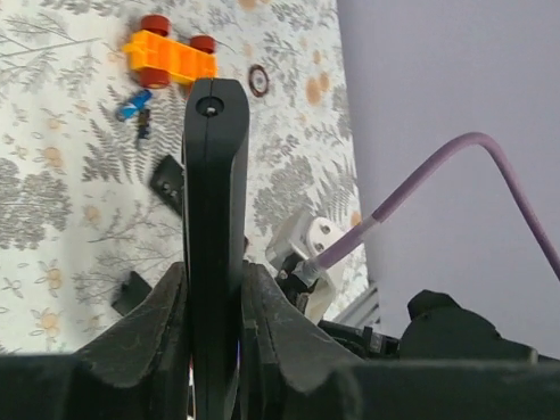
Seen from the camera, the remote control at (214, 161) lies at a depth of 0.093 meters.
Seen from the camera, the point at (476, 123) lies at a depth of 0.749 meters.
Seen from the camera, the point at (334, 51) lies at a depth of 0.778 meters.
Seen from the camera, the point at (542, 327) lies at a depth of 0.773 meters.
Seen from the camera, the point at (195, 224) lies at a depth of 0.099 meters.
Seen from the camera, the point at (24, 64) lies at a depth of 0.353 meters.
